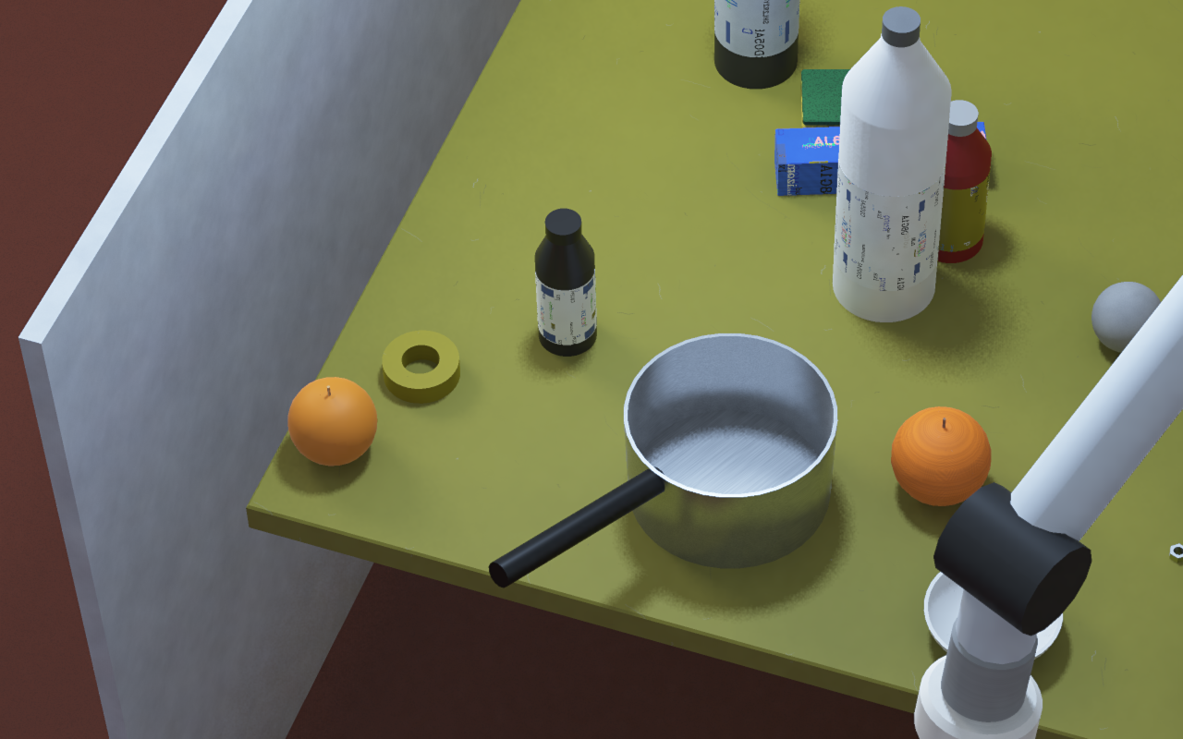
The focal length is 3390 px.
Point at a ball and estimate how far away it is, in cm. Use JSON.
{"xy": [1122, 313], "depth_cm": 280.6}
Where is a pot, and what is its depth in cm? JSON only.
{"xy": [713, 458], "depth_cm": 277.8}
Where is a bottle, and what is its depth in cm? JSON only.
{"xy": [964, 186], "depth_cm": 284.6}
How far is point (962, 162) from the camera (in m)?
2.83
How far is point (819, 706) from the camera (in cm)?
356.1
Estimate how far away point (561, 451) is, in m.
2.79
